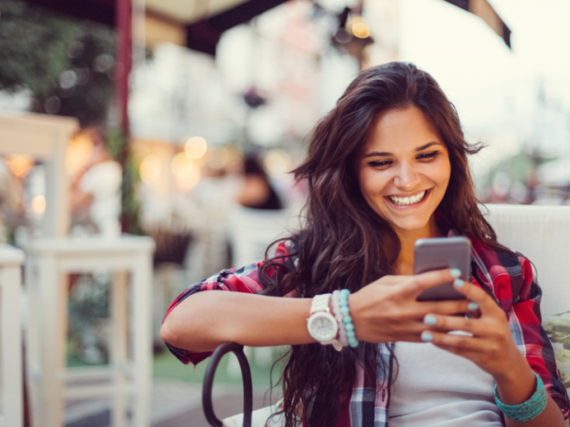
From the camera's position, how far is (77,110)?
6.23 m

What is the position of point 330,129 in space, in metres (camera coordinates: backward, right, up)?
(-1.25, 0.11, 0.21)

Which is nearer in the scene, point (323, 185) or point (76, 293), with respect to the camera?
point (323, 185)

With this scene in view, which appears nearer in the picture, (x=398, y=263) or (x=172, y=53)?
(x=398, y=263)

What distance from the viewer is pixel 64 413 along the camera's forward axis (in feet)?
8.77

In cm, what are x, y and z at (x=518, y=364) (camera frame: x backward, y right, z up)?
(-92, 42, -27)

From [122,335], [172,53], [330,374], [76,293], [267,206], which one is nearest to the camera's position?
[330,374]

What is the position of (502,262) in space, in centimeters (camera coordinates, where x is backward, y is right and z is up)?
(-122, 52, -12)

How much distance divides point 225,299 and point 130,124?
6.96ft

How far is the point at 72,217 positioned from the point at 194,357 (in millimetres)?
3082

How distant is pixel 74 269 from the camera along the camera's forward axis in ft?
7.02

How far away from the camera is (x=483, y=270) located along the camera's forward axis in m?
1.22

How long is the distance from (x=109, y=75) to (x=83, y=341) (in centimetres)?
395

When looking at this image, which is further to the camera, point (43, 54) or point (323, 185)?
point (43, 54)

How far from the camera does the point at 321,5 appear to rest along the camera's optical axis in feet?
11.5

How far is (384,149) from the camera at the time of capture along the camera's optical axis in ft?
3.84

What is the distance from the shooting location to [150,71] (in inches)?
295

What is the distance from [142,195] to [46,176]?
2.52 feet

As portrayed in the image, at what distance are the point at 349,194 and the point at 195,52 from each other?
9.00ft

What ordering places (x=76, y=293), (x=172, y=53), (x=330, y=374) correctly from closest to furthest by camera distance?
1. (x=330, y=374)
2. (x=76, y=293)
3. (x=172, y=53)

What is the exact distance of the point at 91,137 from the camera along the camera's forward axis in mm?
4534

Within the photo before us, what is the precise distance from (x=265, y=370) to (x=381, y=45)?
2.45m

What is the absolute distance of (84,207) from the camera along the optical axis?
3892mm
